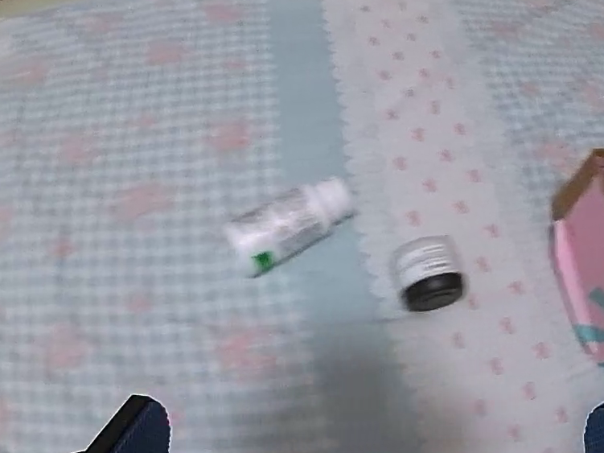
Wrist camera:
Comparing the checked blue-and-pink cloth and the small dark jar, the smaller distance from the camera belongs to the small dark jar.
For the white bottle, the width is 0.051 m.
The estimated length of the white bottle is 0.122 m.
